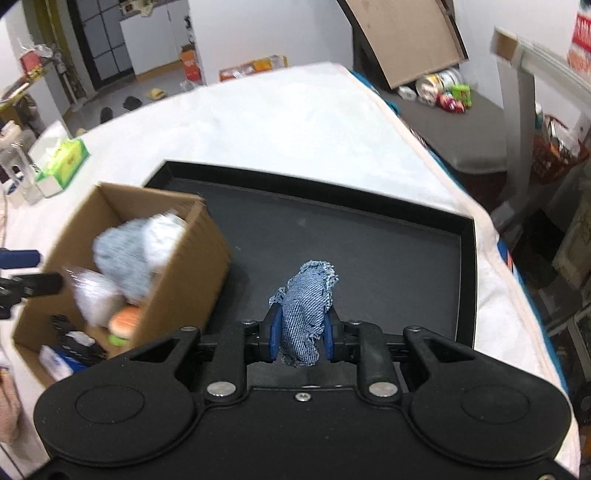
Compare the depth of the point at x=523, y=238 and the box at x=192, y=251; which is closer to the camera?
1. the box at x=192, y=251
2. the point at x=523, y=238
Answer: 1. the box at x=192, y=251
Say how much deeper the point at x=106, y=74 sits than the point at x=290, y=150.
1. 1746 millimetres
2. 900 millimetres
Answer: 1. 1746 millimetres
The point at x=226, y=207 is how far from the camera?
1. 504 millimetres
2. 224 millimetres
3. 336 millimetres
4. 149 millimetres
Answer: 3. 336 millimetres
Which one is deeper in the image, the point at x=132, y=85 or the point at x=408, y=317?
1. the point at x=408, y=317
2. the point at x=132, y=85
Answer: 2. the point at x=132, y=85
